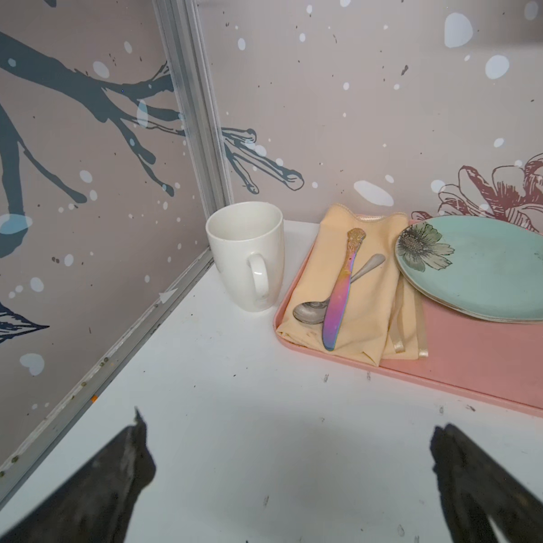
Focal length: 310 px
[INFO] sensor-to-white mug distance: 30 cm.
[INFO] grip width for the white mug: 7 cm.
